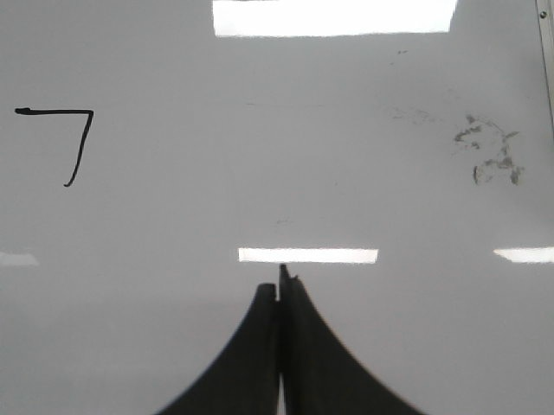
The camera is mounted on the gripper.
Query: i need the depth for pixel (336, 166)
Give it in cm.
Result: 34.7
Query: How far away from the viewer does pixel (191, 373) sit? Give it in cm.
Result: 31.6
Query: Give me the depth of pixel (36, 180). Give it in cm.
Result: 34.4
